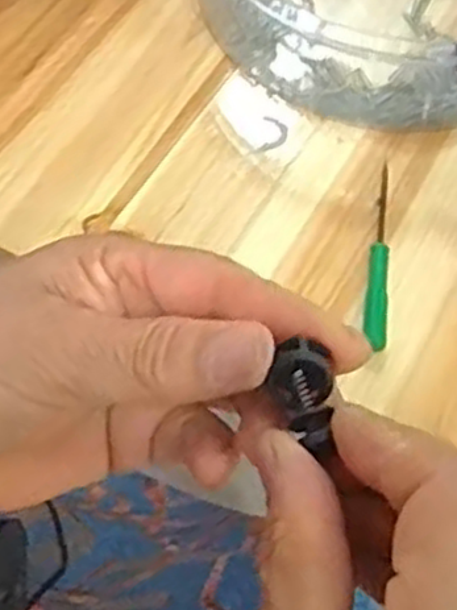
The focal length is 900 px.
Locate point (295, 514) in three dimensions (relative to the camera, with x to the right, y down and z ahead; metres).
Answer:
(0.015, 0.047, 0.201)

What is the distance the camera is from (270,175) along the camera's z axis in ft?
1.338

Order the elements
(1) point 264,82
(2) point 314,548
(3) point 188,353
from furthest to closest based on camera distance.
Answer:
1. (1) point 264,82
2. (3) point 188,353
3. (2) point 314,548

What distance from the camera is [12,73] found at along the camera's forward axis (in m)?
0.437

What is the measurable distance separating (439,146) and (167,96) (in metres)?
0.131

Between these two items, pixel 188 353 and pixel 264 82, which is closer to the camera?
pixel 188 353

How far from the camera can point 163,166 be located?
411 millimetres

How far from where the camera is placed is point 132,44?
44.9 centimetres

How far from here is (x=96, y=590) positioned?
2.295 ft

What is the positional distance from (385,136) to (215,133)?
79 mm

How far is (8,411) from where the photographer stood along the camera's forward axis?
23.5 cm

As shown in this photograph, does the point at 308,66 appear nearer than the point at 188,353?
No

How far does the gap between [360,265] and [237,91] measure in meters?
0.112

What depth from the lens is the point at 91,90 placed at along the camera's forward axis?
433 mm

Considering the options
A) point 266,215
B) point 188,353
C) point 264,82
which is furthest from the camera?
point 264,82

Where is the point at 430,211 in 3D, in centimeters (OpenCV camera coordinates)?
(9.0, -4.2, 39.9)

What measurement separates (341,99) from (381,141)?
0.096 feet

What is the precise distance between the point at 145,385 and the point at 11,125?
0.759ft

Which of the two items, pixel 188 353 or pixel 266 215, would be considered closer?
pixel 188 353

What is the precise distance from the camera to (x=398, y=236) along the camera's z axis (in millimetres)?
390

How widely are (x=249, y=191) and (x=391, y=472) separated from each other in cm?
23.2

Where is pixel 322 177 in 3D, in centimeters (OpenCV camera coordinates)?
(4.3, -5.8, 40.8)

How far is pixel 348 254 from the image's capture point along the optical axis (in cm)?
38.6
